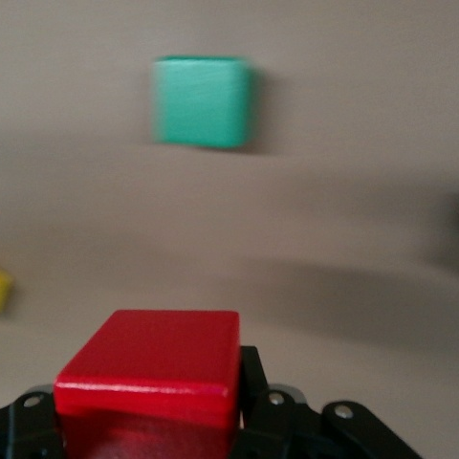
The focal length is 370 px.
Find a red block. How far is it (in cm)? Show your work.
Position in the image: (148, 389)
Opposite edges: (54, 384), (237, 384)
Apparent span = 237 - 54 = 183 px
Actual span ≈ 5.3 cm
Distance from the camera = focal length × actual span / apparent span = 370 × 5.3 / 183 = 10.7 cm
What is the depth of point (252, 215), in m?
0.277
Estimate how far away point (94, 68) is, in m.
0.276
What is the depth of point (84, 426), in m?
0.108
